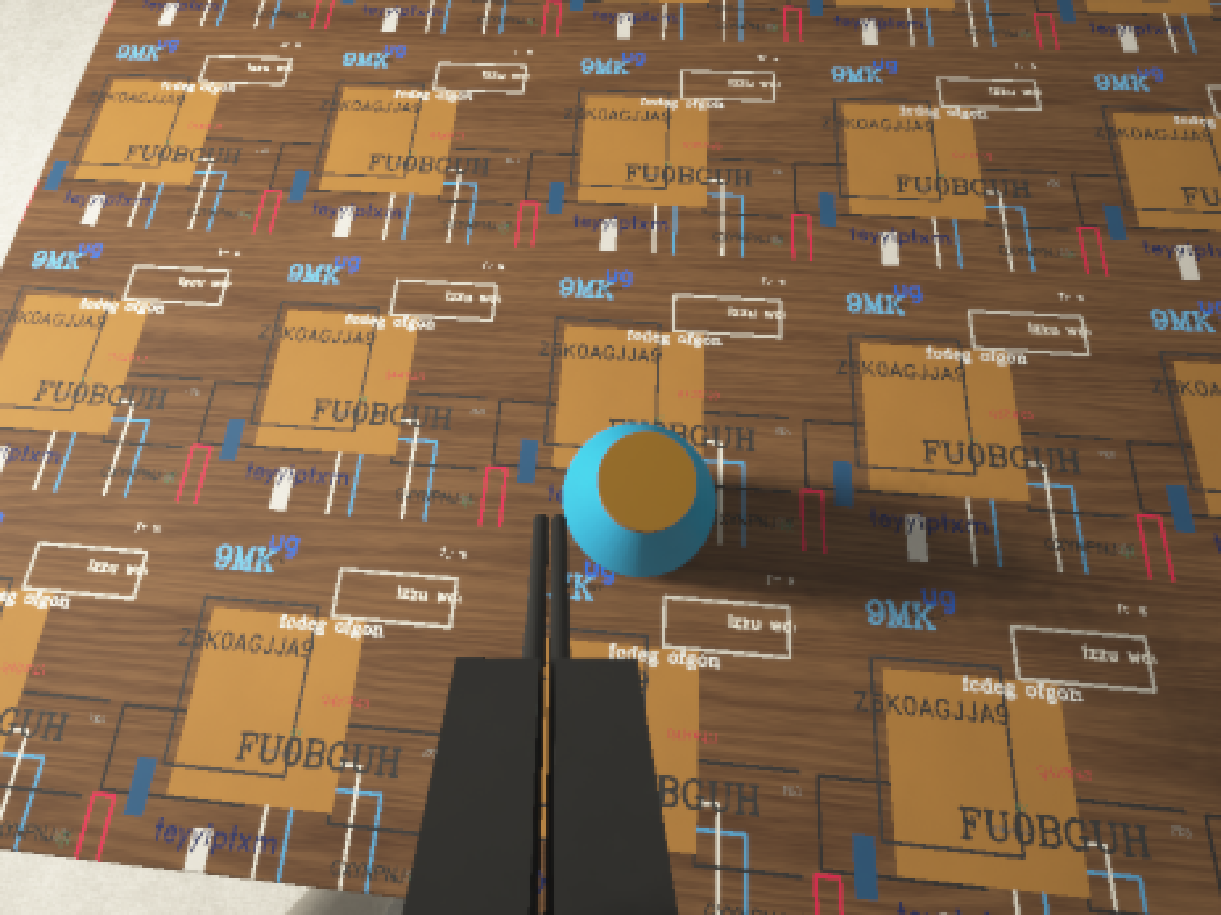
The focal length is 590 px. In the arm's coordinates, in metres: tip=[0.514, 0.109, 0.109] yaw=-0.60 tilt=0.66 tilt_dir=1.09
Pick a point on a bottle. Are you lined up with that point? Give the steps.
Bottle: at (639, 499)
Spot straight below the gripper: (578, 555)
Offset right in the image ≈ 0.025 m
Offset up in the image ≈ 0.013 m
Image right, in the arm's axes = (cos(yaw), sin(yaw)) = (cos(-0.60), sin(-0.60)) = (0.825, -0.565)
Image up, in the arm's axes = (-sin(yaw), cos(yaw)) = (0.565, 0.825)
Move = offset right · image right + offset up · image up = 0.025 · (0.825, -0.565) + 0.013 · (0.565, 0.825) = (0.028, -0.003) m
Goal = tip + move = (0.514, 0.109) + (0.028, -0.003) = (0.542, 0.106) m
Distance to move = √(0.028² + (-0.003)²) = 0.028 m
Lined up (within 0.02 m)? 0.028 ≥ 0.02, so no
